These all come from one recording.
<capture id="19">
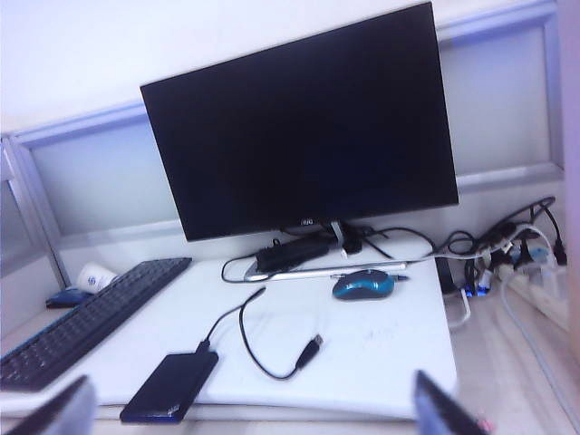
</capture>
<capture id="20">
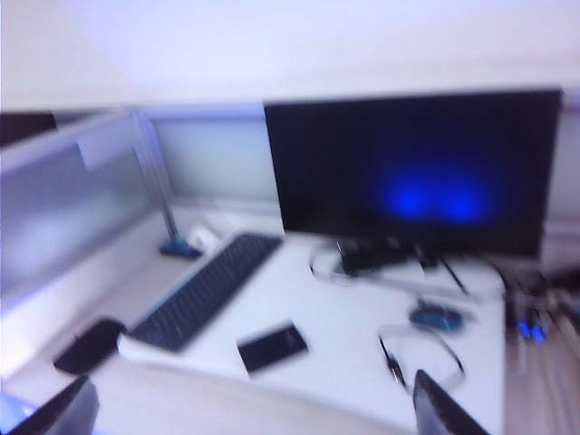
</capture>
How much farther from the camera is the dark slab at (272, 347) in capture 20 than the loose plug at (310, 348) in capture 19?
0.246 m.
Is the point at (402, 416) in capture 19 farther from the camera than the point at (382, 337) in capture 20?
No.
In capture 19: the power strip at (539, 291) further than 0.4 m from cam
Yes.
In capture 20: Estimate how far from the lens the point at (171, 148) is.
Approx. 1.181 m.
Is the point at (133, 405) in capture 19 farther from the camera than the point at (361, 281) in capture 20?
No.
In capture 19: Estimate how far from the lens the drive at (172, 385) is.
Approx. 0.516 m.
